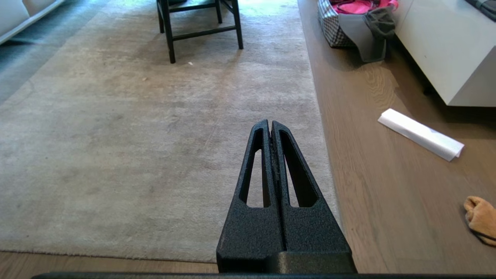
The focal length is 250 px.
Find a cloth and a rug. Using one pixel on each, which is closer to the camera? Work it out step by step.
Cloth: at (482, 218), depth ≈ 74.0 cm
Rug: at (135, 147), depth ≈ 96.7 cm
Compare the depths: 74.0 < 96.7
Closer to the camera: cloth
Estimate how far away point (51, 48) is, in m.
1.444
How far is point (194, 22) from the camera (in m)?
1.673
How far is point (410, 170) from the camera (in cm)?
90.7
